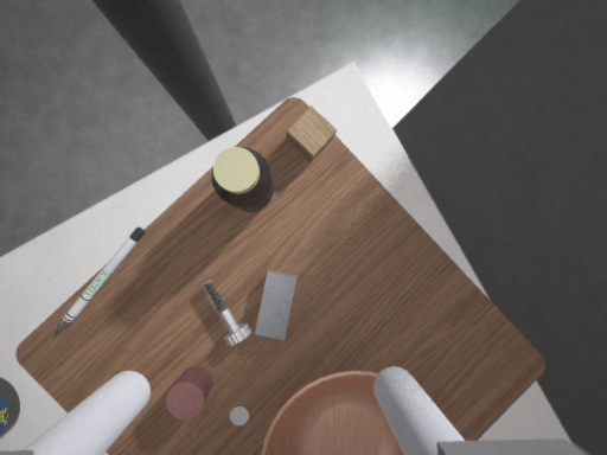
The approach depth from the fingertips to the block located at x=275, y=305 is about 8.2 inches.
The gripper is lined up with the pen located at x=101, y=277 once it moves 6.5 inches left and 0.3 inches up.
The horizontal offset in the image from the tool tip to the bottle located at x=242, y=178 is 1.0 inches left.
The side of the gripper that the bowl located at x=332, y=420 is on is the right.
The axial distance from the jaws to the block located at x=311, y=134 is 7.7 inches.
